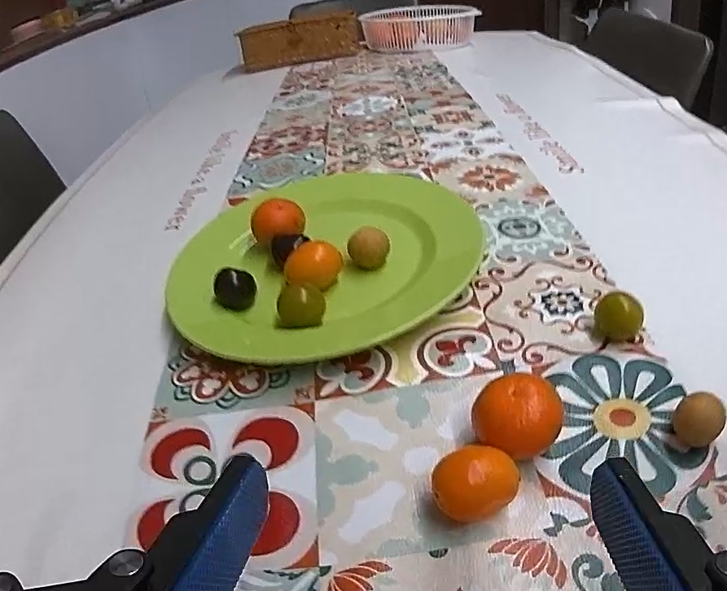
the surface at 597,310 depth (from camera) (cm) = 25.6
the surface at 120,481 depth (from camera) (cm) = 23.0
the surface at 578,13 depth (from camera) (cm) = 181.2
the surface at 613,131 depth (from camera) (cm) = 50.4
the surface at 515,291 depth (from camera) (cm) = 30.0
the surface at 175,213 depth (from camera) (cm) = 47.2
